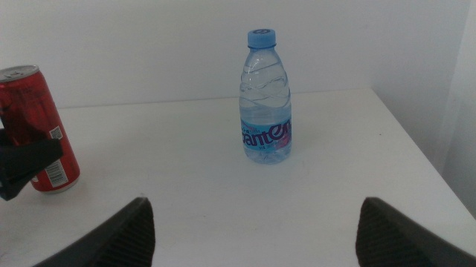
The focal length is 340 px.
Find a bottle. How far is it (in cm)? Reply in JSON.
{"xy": [265, 93], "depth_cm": 39.0}
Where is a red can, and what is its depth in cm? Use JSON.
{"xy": [28, 112], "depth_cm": 36.1}
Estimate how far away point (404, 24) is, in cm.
57.2
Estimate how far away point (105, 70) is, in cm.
63.1
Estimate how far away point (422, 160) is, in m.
0.428
